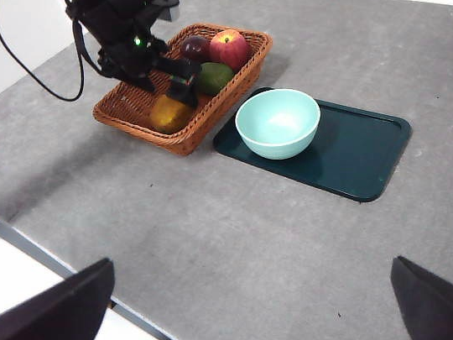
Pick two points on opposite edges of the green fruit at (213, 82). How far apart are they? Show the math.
Actual span ≈ 5.5 cm
Edge pixels: (210, 95), (219, 63)
Span in pixels = sqrt((219 - 210)^2 + (95 - 63)^2) = 33 px
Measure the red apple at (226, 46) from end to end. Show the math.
Actual span ≈ 6.9 cm
Edge pixels: (212, 40), (248, 57)
Span in pixels = sqrt((248 - 212)^2 + (57 - 40)^2) = 40 px
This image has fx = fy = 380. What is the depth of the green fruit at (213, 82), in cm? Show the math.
Depth = focal length * actual span / span in pixels = 380 * 5.5 / 33 = 63.3 cm
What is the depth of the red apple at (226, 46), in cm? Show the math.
Depth = focal length * actual span / span in pixels = 380 * 6.9 / 40 = 65.5 cm
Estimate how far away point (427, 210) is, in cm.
46.8
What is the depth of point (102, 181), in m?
0.586
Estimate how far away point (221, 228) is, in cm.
49.6
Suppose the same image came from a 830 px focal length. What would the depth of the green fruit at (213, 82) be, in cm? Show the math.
Depth = focal length * actual span / span in pixels = 830 * 5.5 / 33 = 138.3 cm
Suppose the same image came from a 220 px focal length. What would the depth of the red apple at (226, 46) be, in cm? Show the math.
Depth = focal length * actual span / span in pixels = 220 * 6.9 / 40 = 38.0 cm
